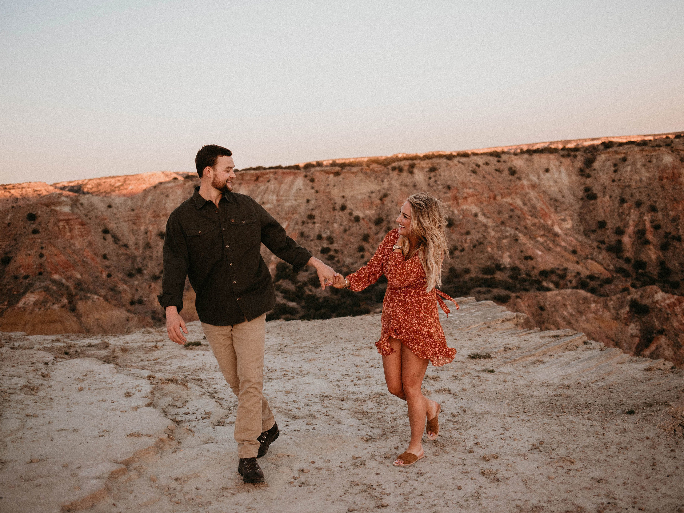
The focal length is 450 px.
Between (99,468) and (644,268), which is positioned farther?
(644,268)

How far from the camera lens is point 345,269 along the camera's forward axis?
92.8 ft

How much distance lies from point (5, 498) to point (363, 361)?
582 cm

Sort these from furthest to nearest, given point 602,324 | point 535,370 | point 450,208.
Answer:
point 450,208 → point 602,324 → point 535,370

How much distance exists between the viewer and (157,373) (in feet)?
22.4

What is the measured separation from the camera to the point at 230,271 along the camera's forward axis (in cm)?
351

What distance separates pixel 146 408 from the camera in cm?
463

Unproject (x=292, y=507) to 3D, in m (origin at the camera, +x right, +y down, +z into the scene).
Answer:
(-0.35, 1.78, 3.21)

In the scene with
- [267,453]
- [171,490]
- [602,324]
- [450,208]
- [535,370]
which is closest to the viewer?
[171,490]

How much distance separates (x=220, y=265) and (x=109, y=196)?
35.6 meters

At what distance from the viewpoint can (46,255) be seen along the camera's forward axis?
90.9 ft

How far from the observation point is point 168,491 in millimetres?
3299

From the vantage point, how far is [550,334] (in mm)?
10417

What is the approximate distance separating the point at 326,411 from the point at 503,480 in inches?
92.3

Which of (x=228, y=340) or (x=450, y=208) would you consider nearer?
(x=228, y=340)

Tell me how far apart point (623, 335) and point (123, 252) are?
1172 inches

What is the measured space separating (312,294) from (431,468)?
2101cm

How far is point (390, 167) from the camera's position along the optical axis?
34663mm

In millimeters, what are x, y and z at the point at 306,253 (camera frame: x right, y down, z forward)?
(-312, -25, 3972)

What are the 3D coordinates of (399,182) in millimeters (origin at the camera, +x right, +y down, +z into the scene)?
(4304, -5527, 33549)

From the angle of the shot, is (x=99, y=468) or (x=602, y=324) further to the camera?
(x=602, y=324)

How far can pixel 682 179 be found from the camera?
31.3m

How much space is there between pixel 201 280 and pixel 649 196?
36526 millimetres
